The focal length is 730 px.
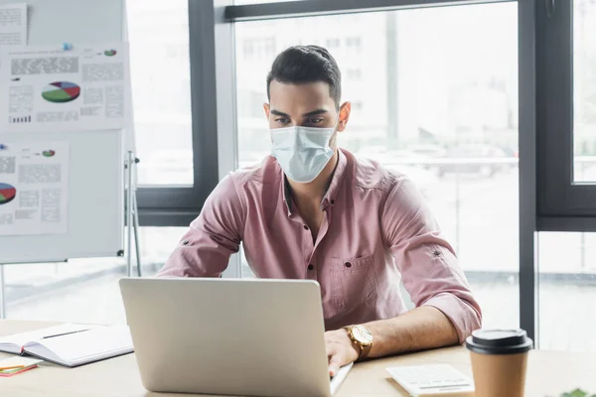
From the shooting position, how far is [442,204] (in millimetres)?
2629

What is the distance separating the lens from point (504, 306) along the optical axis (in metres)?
2.55

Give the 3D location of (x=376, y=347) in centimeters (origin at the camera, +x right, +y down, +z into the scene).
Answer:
(15, 28, 139)

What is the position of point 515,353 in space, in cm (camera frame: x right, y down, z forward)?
(29, 21, 99)

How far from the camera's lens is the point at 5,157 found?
252cm

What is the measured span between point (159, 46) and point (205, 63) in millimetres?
257

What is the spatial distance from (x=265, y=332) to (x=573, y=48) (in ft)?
5.62

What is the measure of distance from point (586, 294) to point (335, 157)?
1106 mm

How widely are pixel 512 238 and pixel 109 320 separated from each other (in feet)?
5.30

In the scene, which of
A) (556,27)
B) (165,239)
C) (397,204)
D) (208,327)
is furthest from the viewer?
(165,239)

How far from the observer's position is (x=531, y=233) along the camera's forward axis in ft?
7.86

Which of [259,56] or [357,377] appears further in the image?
[259,56]

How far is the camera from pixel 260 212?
1.92 metres

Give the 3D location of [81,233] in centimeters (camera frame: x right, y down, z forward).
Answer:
(-72, 12, 245)

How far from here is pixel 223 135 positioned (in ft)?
8.92

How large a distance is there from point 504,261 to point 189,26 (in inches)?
55.7

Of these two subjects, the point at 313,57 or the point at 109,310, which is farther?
the point at 109,310

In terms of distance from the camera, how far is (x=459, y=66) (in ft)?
8.29

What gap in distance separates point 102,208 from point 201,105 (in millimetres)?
545

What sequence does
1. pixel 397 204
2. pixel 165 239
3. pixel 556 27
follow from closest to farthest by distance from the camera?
pixel 397 204 < pixel 556 27 < pixel 165 239

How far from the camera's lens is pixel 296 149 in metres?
1.86

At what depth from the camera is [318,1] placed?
8.71 feet

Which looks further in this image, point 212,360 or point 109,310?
point 109,310
